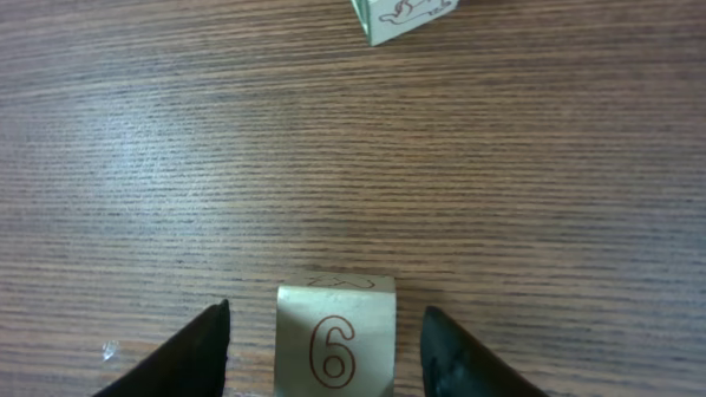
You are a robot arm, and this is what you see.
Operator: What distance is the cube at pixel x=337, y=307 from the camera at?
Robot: 0.091 meters
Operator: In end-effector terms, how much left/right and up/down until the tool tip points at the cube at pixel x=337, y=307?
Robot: right 0.003 meters, then up 0.006 meters
